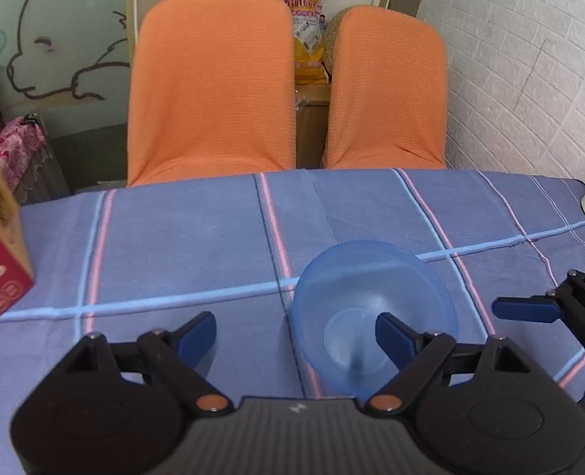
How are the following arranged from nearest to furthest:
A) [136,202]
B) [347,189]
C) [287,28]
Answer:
[136,202], [347,189], [287,28]

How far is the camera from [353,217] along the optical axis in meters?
0.24

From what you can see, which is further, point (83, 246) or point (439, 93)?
point (439, 93)

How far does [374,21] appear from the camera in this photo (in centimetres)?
56.1

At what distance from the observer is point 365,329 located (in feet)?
0.53

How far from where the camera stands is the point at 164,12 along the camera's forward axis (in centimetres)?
43.9

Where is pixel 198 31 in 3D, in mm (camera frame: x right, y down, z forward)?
(-195, -424, 478)

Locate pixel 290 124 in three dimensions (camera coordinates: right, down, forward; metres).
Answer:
(-0.006, -0.245, 0.610)

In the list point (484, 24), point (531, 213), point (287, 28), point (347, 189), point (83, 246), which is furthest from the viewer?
point (484, 24)

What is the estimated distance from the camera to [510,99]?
1.995ft

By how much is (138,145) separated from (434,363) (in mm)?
679

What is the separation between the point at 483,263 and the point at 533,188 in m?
0.25

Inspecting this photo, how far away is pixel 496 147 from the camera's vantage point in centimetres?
70.5

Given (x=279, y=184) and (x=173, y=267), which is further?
(x=279, y=184)

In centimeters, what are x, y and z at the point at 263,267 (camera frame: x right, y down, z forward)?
(-2.0, 2.0, 19.9)

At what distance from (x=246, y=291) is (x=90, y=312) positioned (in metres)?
0.11

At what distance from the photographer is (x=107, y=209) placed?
21.4 centimetres

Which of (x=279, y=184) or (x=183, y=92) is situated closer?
(x=279, y=184)

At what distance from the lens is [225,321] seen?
0.17m

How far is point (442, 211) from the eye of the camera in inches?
10.39

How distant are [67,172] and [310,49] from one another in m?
1.19

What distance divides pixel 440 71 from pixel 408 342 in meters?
0.85

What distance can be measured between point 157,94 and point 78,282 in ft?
1.69
